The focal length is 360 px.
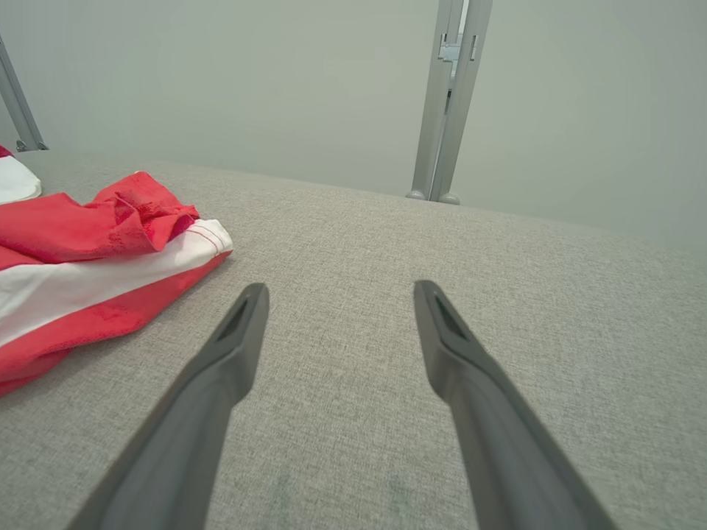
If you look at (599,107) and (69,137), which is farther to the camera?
(69,137)

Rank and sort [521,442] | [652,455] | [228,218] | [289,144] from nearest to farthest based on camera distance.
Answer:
[521,442], [652,455], [228,218], [289,144]

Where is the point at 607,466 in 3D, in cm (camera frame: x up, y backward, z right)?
(-9.2, -17.1, 11.6)

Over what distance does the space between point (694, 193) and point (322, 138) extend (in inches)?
24.80

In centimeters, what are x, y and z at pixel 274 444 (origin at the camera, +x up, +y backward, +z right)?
(-8.3, -16.6, -3.6)

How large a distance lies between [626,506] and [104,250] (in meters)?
0.277

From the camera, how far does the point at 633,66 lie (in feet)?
1.762

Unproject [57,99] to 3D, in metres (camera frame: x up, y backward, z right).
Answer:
(0.392, -0.797, -0.700)

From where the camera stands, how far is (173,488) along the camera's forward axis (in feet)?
0.178

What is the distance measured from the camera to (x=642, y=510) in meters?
0.157

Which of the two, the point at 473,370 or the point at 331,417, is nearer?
the point at 473,370

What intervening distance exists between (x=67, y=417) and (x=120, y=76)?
32.13 inches

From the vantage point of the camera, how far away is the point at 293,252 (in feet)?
0.935

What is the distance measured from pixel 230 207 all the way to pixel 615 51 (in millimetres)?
585

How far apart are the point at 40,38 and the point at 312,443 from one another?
1.036 metres

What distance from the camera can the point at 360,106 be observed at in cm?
65.3

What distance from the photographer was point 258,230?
310 mm

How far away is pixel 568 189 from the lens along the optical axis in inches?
25.72

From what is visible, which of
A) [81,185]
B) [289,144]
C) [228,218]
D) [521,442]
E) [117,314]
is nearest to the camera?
[521,442]

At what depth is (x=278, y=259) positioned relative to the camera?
27.5 cm

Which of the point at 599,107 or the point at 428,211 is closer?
the point at 428,211

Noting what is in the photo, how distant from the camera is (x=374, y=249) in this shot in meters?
0.298

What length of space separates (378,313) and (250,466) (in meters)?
0.115
